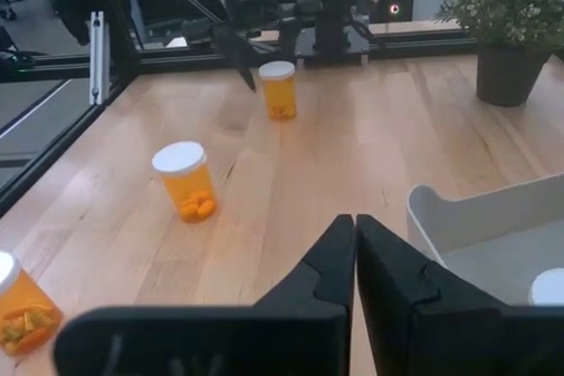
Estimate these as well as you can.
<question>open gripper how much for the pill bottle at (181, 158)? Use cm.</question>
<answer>Around 3.9 centimetres, I'd say.</answer>
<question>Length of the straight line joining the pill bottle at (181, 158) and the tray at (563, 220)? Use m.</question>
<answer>About 0.340 metres, straight-line.</answer>
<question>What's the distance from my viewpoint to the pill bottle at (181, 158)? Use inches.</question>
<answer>Its depth is about 12.6 inches.</answer>
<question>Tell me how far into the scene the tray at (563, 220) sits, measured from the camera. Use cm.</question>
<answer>It's about 31.3 centimetres away.</answer>
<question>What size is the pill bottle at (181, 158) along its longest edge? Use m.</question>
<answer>Around 0.075 metres long.</answer>
